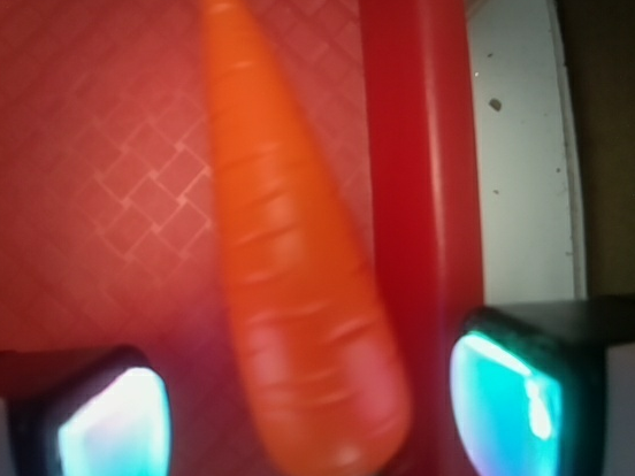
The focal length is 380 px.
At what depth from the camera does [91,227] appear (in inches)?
3.18

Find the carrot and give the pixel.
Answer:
(303,286)

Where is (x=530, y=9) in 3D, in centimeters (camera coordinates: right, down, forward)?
(6.0, -6.4, 10.1)

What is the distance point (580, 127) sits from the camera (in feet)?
0.331

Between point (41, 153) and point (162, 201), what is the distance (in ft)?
0.094

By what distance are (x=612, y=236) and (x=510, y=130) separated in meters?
0.039

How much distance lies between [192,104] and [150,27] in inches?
0.80

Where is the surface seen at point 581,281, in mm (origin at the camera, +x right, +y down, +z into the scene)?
(73, 12, 102)

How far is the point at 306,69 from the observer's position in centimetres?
8.9

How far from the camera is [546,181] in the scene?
100 millimetres

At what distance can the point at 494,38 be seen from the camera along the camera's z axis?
9.8cm

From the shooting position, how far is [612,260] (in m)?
0.096

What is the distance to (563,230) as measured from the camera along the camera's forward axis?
3.96 inches

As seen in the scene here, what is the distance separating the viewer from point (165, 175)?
8.4 cm
